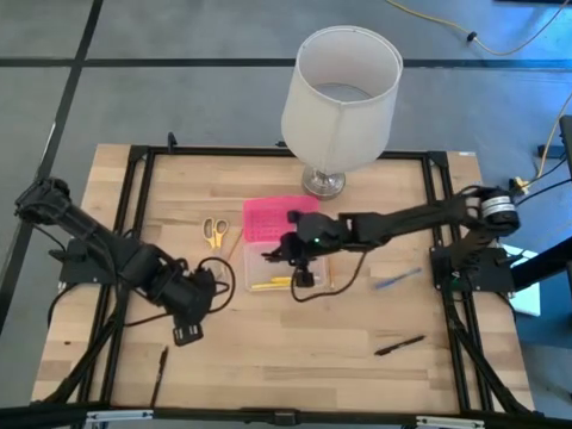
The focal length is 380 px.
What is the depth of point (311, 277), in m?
0.877
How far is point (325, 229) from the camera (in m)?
0.763
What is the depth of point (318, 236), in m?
0.762
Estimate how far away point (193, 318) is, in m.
0.652
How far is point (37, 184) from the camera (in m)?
0.693
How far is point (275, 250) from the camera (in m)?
0.933
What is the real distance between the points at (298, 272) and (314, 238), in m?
0.121
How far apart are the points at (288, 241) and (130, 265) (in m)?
0.335
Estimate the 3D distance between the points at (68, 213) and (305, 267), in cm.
49.6
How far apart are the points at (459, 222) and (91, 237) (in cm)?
64.4
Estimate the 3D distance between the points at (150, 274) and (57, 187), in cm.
24.2
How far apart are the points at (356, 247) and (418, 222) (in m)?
0.132
